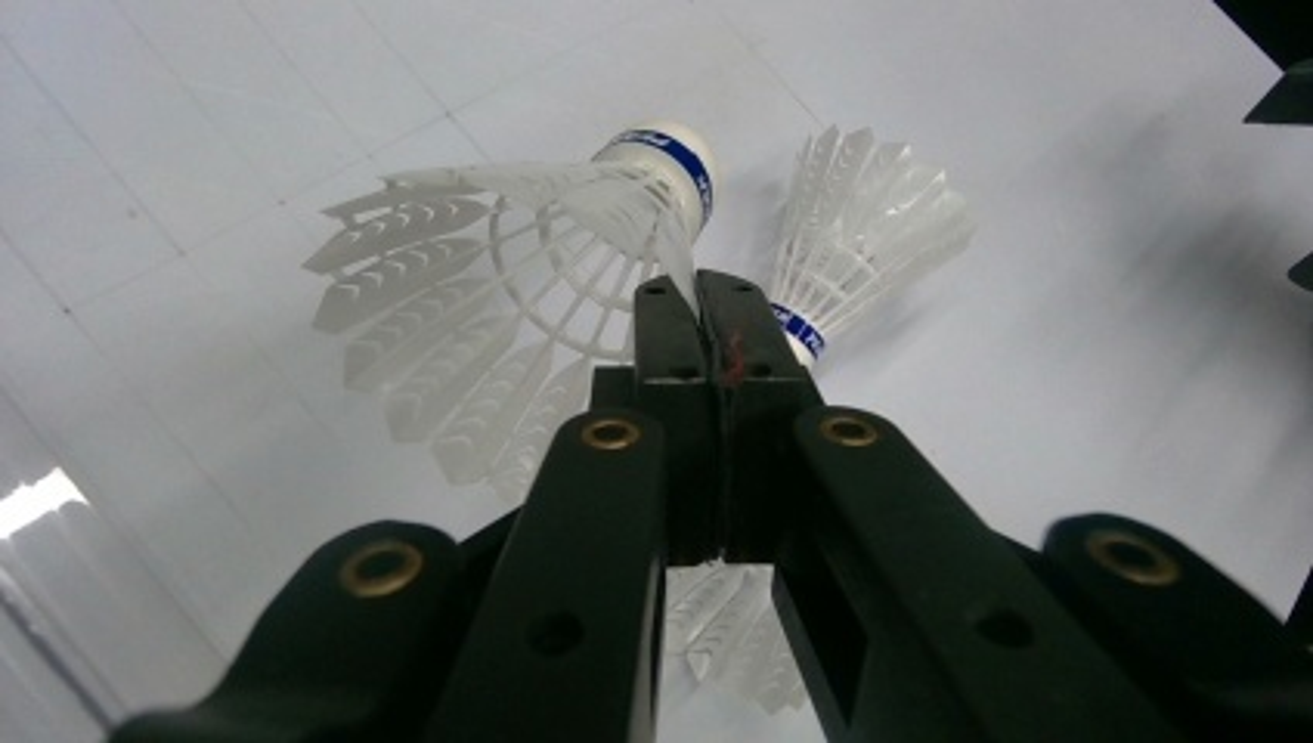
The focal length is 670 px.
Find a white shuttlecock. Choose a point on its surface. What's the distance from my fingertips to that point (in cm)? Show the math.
Where the fingertips would meet: pixel (687, 343), depth: about 10.8 cm
White shuttlecock: pixel (877, 221), depth: about 20.1 cm
Ahead = object depth - fingertip depth = 20.1 - 10.8 = 9.3 cm
Right of the fingertips: about 6.1 cm
Down from the fingertips: about -4.1 cm
Distance = sqrt(ahead^2 + right^2 + down^2) = sqrt(9.3^2 + 6.1^2 + (-4.1)^2) = 11.9 cm
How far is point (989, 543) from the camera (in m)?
0.062
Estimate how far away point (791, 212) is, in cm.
21.7
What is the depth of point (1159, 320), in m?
0.290
